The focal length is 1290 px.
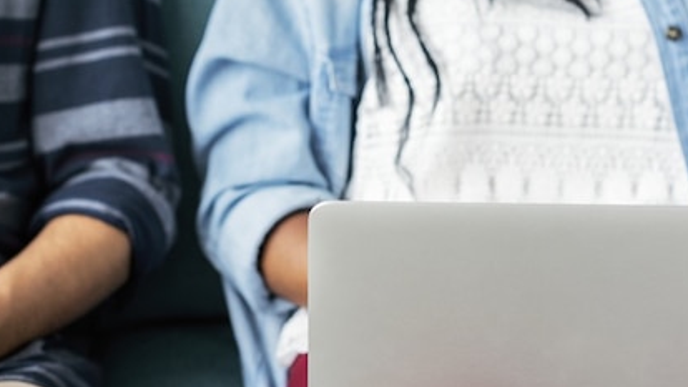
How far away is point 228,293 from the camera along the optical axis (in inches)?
50.4

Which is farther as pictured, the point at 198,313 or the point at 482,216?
the point at 198,313

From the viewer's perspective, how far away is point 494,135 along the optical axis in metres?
1.18

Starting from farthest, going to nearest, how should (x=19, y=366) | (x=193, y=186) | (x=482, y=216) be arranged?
(x=193, y=186)
(x=19, y=366)
(x=482, y=216)

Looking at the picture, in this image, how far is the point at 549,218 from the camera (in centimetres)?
75

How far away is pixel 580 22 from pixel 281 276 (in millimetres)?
358

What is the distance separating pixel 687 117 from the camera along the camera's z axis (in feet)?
3.92

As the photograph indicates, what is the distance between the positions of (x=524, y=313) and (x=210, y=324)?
78cm

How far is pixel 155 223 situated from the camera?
1.24 m

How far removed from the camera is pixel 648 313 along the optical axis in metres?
0.78

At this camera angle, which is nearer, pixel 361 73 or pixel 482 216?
pixel 482 216

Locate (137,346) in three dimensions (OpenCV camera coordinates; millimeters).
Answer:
(-233, 172, 1441)

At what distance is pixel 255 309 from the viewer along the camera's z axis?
1.20 metres

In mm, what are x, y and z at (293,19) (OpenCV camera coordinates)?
(-49, -168, 1251)

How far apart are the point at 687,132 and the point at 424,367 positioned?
499mm

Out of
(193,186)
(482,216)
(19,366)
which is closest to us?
(482,216)

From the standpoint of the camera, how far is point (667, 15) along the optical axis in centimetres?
121

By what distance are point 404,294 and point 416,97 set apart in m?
0.45

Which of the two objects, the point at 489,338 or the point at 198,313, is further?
the point at 198,313

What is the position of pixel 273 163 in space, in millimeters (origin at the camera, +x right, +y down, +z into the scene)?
(-65, -27, 1183)

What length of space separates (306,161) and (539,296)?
1.51ft

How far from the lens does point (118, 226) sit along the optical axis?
3.98ft

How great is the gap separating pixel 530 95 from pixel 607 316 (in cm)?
43
